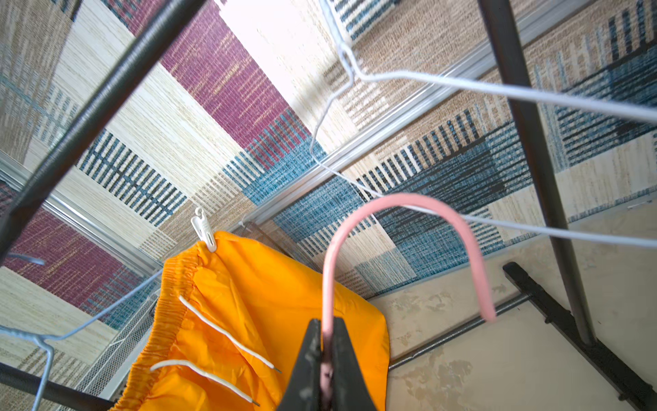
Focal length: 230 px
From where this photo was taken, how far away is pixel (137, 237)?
25.5 in
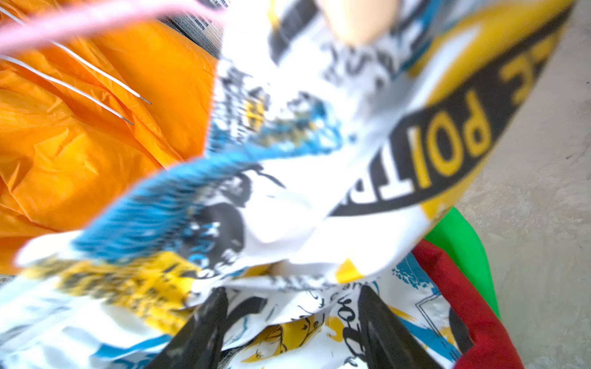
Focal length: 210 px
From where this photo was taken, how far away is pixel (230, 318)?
3.9 in
